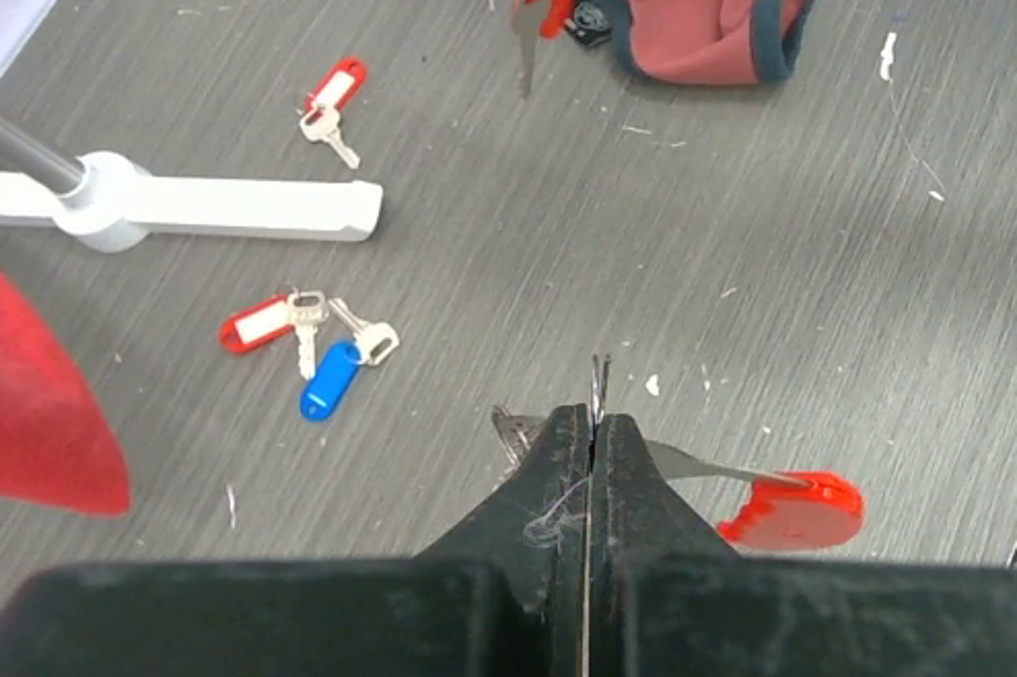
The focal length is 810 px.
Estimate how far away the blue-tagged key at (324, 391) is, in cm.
44.3
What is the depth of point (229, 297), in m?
0.478
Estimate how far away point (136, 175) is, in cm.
48.7
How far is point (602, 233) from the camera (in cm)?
45.6
